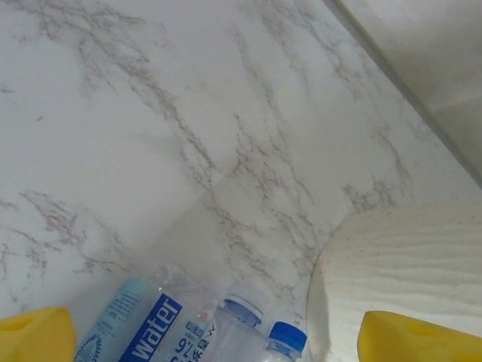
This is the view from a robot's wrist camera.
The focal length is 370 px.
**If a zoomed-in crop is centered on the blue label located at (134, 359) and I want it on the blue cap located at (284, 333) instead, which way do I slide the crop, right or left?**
right

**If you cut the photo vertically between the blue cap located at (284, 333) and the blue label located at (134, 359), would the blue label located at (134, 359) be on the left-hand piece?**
yes

